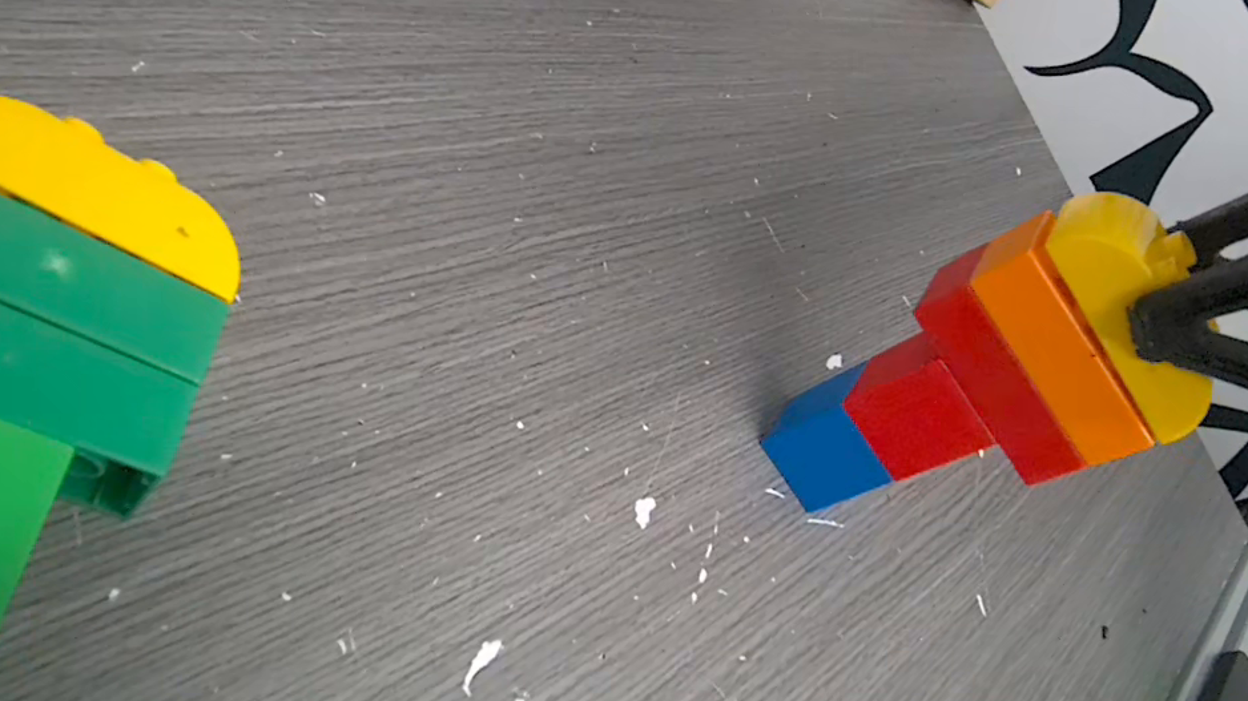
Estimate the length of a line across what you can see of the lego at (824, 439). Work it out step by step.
Real size: about 3.8 cm
Edge pixels: (806, 392), (847, 498)
Apparent size = sqrt((847 - 806)^2 + (498 - 392)^2) = 114 px
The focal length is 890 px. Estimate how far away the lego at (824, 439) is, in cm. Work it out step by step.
Distance = focal length * real size / apparent size = 890 * 3.8 / 114 = 29.7 cm
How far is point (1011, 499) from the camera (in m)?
0.428
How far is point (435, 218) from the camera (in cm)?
27.2
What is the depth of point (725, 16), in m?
0.430
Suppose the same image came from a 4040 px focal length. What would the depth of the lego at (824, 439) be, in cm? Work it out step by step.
Distance = focal length * real size / apparent size = 4040 * 3.8 / 114 = 134.7 cm
